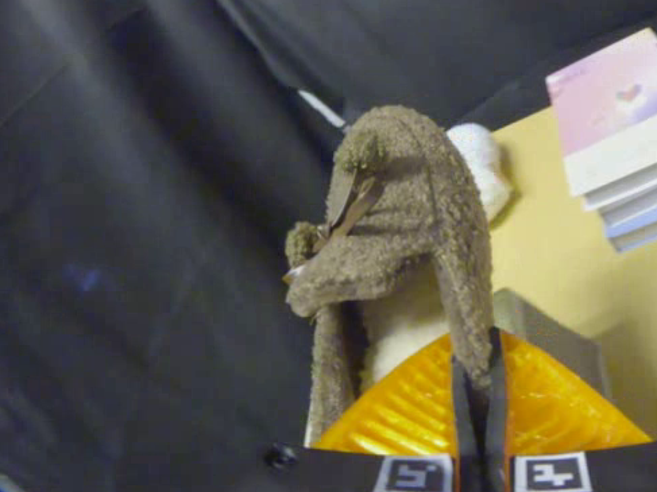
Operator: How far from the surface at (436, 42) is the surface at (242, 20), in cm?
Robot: 39.0 cm.
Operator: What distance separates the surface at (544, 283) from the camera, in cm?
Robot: 45.1 cm.
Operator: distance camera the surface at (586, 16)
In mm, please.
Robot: 562 mm.
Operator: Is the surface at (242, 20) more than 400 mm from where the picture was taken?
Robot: Yes.
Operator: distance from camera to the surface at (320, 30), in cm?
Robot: 75.4 cm.
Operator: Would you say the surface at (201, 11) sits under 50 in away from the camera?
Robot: Yes.
